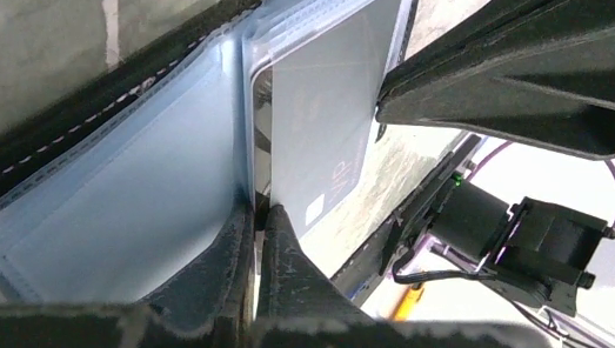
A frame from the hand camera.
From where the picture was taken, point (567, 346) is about 0.820 m away.
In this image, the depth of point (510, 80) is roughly 0.150 m.
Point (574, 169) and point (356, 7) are 0.675 m apart.
